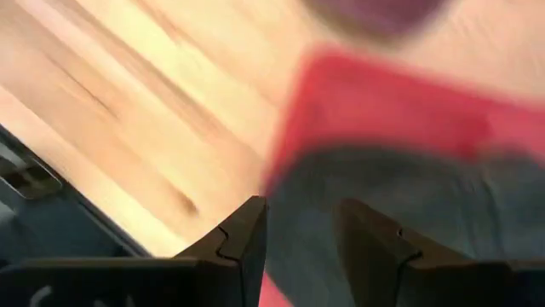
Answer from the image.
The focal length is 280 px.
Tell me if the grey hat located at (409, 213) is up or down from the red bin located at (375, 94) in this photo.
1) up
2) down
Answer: 2
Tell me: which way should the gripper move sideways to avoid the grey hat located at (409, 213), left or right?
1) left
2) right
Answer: 1
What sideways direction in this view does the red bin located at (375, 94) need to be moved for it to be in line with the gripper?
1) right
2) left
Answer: 2
